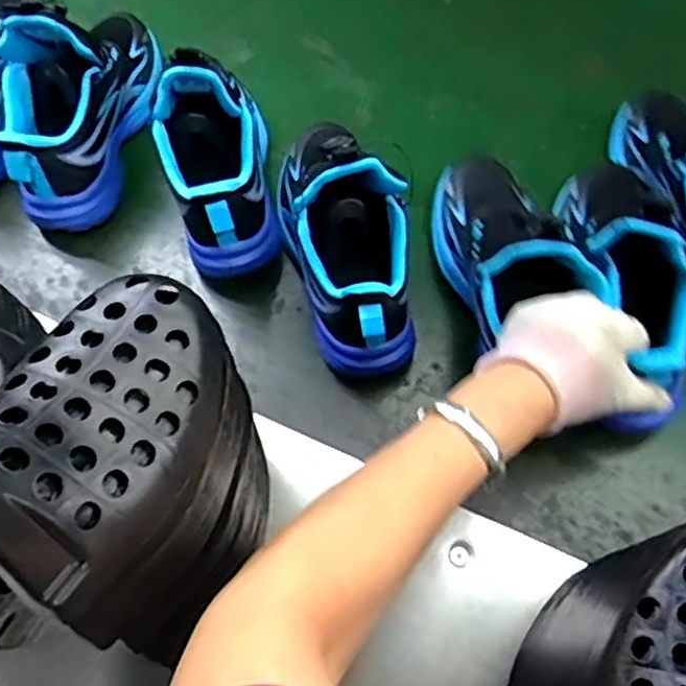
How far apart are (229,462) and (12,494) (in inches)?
4.92

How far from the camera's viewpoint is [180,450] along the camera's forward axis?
326mm

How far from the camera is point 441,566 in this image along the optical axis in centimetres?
48.5

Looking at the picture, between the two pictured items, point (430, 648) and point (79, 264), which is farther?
point (79, 264)

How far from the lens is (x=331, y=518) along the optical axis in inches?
12.78

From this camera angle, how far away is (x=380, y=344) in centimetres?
52.9

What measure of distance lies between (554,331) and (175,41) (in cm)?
51.5

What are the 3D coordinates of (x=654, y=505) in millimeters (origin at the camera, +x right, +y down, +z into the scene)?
(237, 124, 525)

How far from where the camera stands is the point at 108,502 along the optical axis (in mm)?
299

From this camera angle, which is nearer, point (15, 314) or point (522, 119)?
point (15, 314)

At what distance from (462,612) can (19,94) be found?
1.797 ft

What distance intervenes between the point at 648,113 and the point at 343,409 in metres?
0.39

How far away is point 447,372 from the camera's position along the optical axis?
0.58 m

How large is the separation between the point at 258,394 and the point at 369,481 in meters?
0.23

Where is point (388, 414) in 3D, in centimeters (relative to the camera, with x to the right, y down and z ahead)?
(3.7, 5.7, 56.2)

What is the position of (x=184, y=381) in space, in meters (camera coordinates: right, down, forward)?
(-0.073, 0.018, 0.331)

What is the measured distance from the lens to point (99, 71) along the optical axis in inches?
23.62

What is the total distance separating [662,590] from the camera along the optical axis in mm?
291

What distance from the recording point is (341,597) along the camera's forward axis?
0.30 meters

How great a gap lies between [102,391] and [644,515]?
0.41m

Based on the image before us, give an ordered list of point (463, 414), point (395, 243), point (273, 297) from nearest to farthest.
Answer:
point (463, 414), point (395, 243), point (273, 297)

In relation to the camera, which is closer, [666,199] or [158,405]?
[158,405]

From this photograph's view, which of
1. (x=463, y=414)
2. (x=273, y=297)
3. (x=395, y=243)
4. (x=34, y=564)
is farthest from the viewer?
(x=273, y=297)
